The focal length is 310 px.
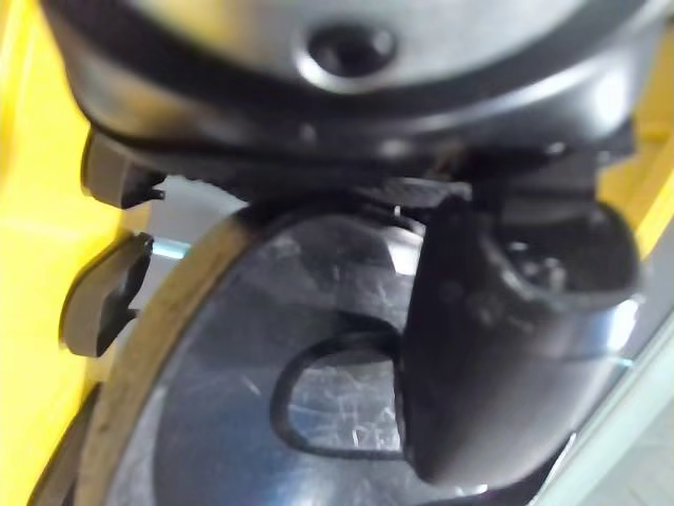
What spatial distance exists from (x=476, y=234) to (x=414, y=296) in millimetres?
22

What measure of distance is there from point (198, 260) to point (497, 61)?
0.072 m

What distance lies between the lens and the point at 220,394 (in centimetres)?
7.9

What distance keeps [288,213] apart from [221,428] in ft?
0.190

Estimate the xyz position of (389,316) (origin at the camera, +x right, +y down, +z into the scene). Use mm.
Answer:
(11, 14, 94)

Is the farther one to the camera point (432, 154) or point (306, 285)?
point (306, 285)

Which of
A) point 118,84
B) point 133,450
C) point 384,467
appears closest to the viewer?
point 118,84

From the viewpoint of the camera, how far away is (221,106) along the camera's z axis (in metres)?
0.049

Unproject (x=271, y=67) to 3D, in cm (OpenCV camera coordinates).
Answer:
(-1.2, -2.9, 4.6)

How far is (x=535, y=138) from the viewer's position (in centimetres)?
4.8

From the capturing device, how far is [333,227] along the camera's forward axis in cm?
8.2

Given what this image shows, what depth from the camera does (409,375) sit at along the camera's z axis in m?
0.074

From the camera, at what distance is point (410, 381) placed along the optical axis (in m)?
0.075

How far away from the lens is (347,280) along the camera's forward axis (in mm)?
89

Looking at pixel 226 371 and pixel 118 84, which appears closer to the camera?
pixel 118 84

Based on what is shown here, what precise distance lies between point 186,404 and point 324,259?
0.047 metres

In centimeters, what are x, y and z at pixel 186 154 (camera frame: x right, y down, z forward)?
(-2.9, -2.0, 5.5)

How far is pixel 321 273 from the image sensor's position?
0.279 feet

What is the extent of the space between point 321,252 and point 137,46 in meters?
0.052

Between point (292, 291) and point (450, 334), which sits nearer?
point (450, 334)

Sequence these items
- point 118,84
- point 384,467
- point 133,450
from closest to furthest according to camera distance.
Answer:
1. point 118,84
2. point 133,450
3. point 384,467

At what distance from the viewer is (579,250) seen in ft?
0.152
